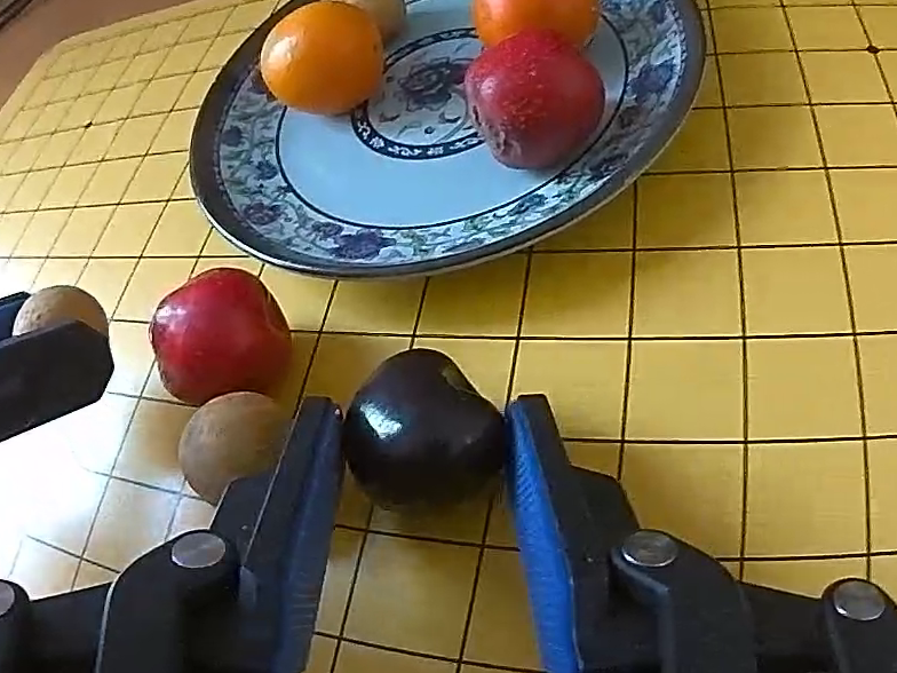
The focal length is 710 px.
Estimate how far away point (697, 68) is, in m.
0.16
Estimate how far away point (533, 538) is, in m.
0.09
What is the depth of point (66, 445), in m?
0.17
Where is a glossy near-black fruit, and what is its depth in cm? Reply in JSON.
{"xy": [423, 440], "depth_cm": 11.2}
